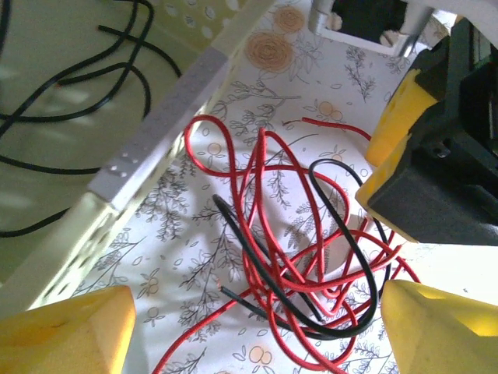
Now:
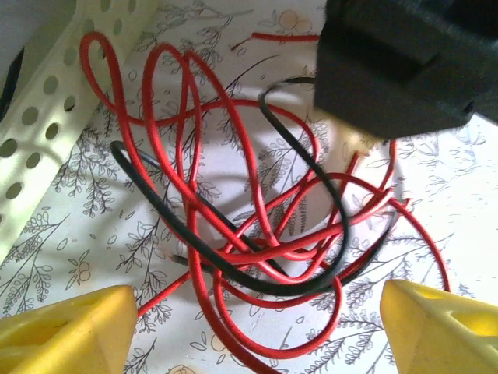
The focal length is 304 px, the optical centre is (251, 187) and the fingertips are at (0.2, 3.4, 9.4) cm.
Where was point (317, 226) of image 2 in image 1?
[336, 271]
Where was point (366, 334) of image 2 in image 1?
[366, 360]
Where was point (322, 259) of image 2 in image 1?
[343, 299]
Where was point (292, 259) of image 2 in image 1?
[326, 295]
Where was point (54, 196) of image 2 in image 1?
[135, 220]
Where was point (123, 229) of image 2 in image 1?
[187, 254]
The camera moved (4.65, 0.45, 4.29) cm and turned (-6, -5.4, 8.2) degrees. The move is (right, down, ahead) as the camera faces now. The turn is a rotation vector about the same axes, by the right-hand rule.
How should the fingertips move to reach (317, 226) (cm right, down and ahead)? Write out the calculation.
In image 1: (336, 271)
Lens distortion: small
Corrected for the turn = (336, 271) rotated by (6, 5.4, -8.2) degrees = (375, 225)
Shift in x = 375 − 317 = 58 px
Pixels from centre = 375 − 251 = 124 px
Depth = (focal length × move right − pixels from centre × move ahead) / shift = (304 × 4.65 − 124 × 4.29) / 58 = (1413.6 − 531.96) / 58 = 881.64 / 58 = 15.2 cm
Right of the camera = (x − centre x) × depth / focal length = (317 − 251) × 15.2 / 304 = 3.3 cm
Down from the camera = (y − centre y) × depth / focal length = (226 − 187) × 15.2 / 304 = 1.9 cm
Offset = (right, down, depth) − fingertips = (3.3, 1.9, 15.2) − (0.2, 3.4, 9.4) = (3.1, -1.5, 5.8) cm
Is that point where the fingertips would close? no
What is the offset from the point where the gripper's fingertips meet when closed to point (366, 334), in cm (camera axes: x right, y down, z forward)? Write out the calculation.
In image 1: (366, 360)
Lens distortion: small
Corrected for the turn = (366, 360) rotated by (6, 5.4, -8.2) degrees = (415, 307)
Shift in x = 415 − 366 = 49 px
Pixels from centre = 415 − 251 = 164 px
Depth = (focal length × move right − pixels from centre × move ahead) / shift = (304 × 4.65 − 164 × 4.29) / 49 = (1413.6 − 703.56) / 49 = 710.04 / 49 = 14.5 cm
Right of the camera = (x − centre x) × depth / focal length = (366 − 251) × 14.5 / 304 = 5.5 cm
Down from the camera = (y − centre y) × depth / focal length = (334 − 187) × 14.5 / 304 = 7.0 cm
Offset = (right, down, depth) − fingertips = (5.5, 7.0, 14.5) − (0.2, 3.4, 9.4) = (5.3, 3.6, 5.1) cm
Is that point where the fingertips would close? no
